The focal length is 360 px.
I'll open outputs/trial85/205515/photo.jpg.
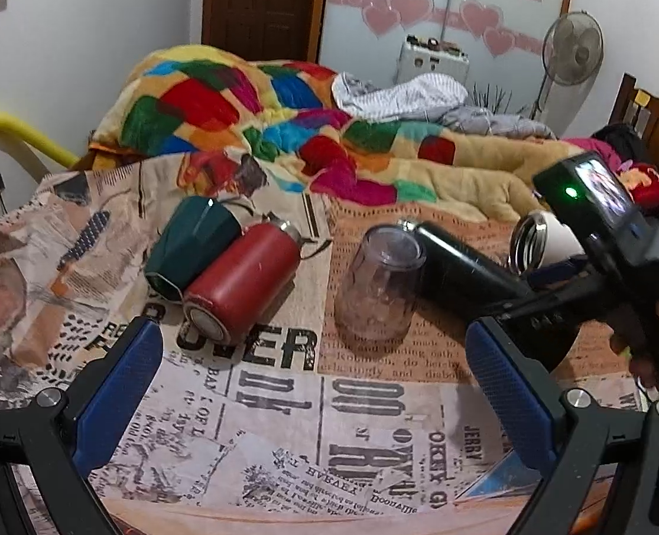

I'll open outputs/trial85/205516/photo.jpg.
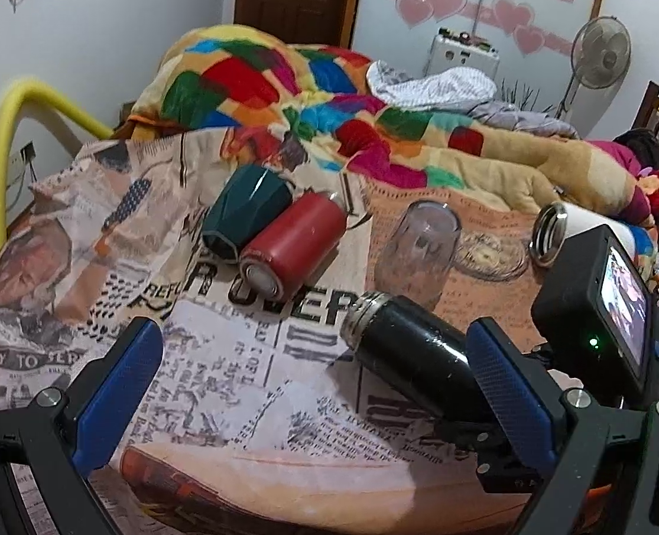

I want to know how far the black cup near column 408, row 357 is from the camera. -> about 9.2 inches
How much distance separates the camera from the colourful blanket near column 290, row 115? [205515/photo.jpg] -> about 33.6 inches
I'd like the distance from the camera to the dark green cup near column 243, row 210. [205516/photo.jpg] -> about 12.8 inches
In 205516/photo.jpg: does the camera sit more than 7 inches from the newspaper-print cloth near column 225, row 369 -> yep
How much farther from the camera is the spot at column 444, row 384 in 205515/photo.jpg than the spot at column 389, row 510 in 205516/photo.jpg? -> 2.9 inches
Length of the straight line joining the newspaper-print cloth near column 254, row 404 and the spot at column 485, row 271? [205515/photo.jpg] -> about 8.7 inches
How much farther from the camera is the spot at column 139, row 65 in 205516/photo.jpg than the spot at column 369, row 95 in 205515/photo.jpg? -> 19.2 inches
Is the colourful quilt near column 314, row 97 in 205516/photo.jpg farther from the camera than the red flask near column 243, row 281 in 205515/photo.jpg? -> yep
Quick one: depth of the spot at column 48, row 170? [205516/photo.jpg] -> about 41.4 inches
